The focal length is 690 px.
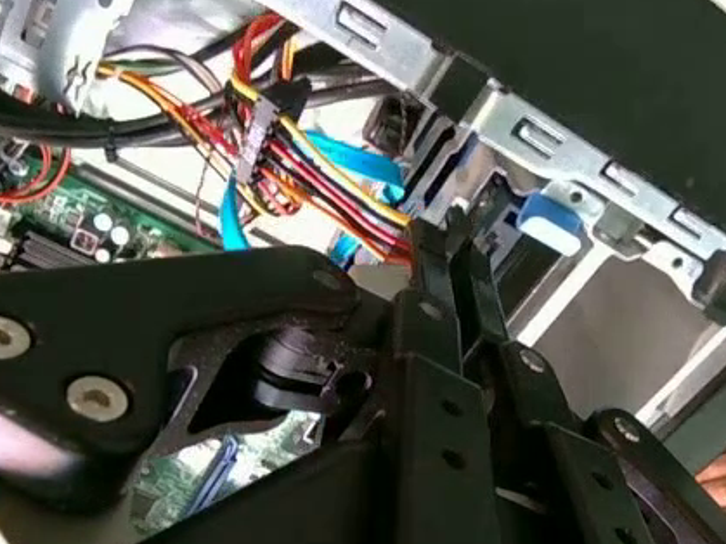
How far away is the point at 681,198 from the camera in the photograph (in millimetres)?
159

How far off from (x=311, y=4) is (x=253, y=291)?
72 millimetres

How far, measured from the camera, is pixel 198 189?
1.087ft

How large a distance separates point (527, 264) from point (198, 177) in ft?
0.635

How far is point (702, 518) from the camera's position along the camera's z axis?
0.334 feet

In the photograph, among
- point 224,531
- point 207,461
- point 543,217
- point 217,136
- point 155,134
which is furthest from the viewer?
point 207,461

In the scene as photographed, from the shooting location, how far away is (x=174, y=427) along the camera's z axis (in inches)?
3.77

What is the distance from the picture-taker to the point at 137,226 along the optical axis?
33.3 cm

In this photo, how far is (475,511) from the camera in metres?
0.075

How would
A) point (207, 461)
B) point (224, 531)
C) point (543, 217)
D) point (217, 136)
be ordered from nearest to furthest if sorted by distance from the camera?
point (224, 531)
point (543, 217)
point (217, 136)
point (207, 461)

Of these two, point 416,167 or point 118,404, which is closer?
point 118,404

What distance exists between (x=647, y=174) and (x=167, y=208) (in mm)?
241

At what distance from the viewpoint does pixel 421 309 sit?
0.120 metres

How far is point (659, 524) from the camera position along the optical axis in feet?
0.347

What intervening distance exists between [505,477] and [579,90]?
87mm

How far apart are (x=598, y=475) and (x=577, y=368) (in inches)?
7.60

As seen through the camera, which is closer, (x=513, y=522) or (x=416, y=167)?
(x=513, y=522)

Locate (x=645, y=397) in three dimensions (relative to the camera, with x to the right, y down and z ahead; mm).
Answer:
(95, 42, 225)

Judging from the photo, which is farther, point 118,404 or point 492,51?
point 492,51

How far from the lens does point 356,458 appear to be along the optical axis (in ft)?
0.281

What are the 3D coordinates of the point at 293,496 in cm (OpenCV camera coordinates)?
(-0.8, 2.5, 7.6)

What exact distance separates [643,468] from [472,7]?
94 millimetres

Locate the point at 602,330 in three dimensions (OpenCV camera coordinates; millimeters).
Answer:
(97, 24, 273)
